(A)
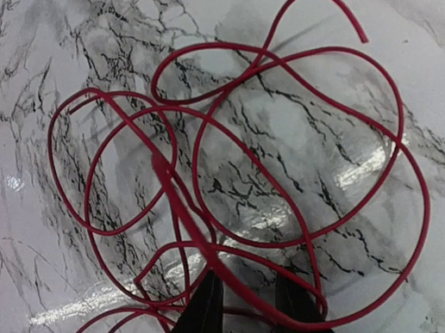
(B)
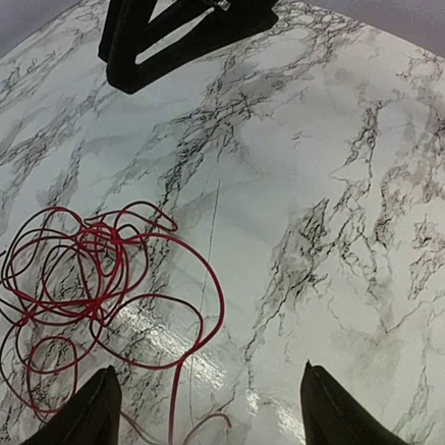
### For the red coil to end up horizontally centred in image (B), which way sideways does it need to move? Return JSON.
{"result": "right"}

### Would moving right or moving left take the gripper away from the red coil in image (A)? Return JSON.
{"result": "right"}

